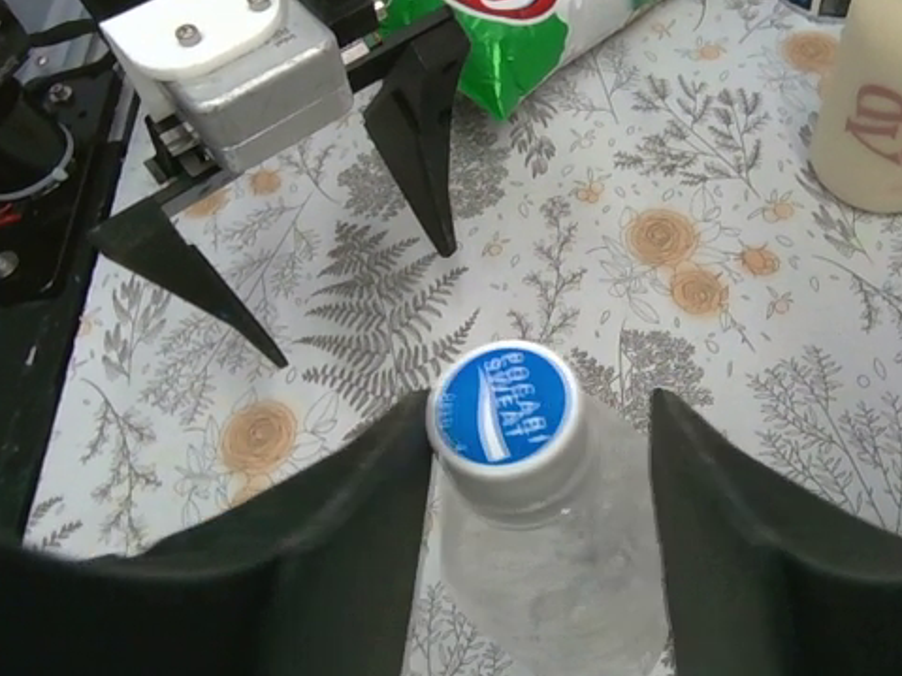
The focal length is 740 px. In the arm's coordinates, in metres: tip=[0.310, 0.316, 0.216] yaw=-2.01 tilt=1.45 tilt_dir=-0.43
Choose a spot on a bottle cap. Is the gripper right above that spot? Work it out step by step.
Bottle cap: pixel (503, 409)
Spot straight below the gripper: (541, 408)
Error right in the image ≈ -0.005 m
Error up in the image ≈ -0.009 m
Image right, in the arm's axes = (cos(yaw), sin(yaw)) = (cos(-2.01), sin(-2.01)) = (-0.425, -0.905)
Image up, in the arm's axes = (-sin(yaw), cos(yaw)) = (0.905, -0.425)
Move = error right · image right + error up · image up = -0.005 · (-0.425, -0.905) + (-0.009) · (0.905, -0.425) = (-0.006, 0.008) m
Goal = tip + move = (0.310, 0.316) + (-0.006, 0.008) = (0.304, 0.324) m
Distance to move = √((-0.006)² + 0.008²) = 0.010 m
Lined up (within 0.02 m)? 0.010 < 0.02, so yes
